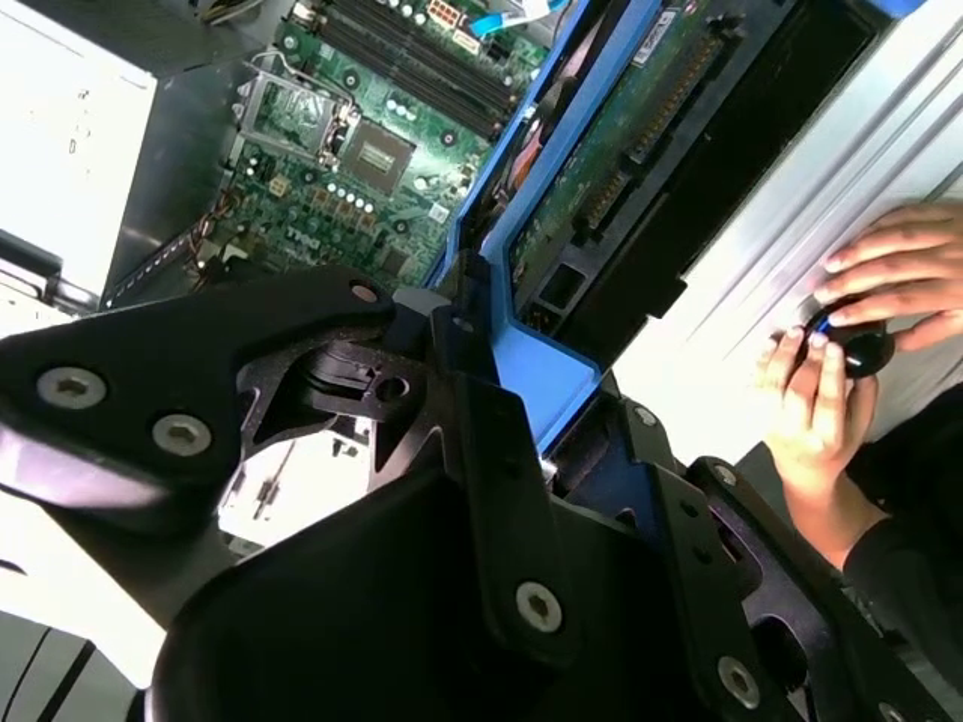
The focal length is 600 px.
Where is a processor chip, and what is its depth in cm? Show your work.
Location: (376, 157)
Endpoints: (351, 143), (404, 172)
Size in pixels = sqrt((404 - 351)^2 + (172 - 143)^2) = 60 px
Real size ≈ 4.1 cm
Distance from the camera = focal length * real size / size in pixels = 600 * 4.1 / 60 = 41.0 cm
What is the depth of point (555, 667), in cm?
6.1
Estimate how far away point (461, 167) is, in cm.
42.5
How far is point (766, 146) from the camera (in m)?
0.109
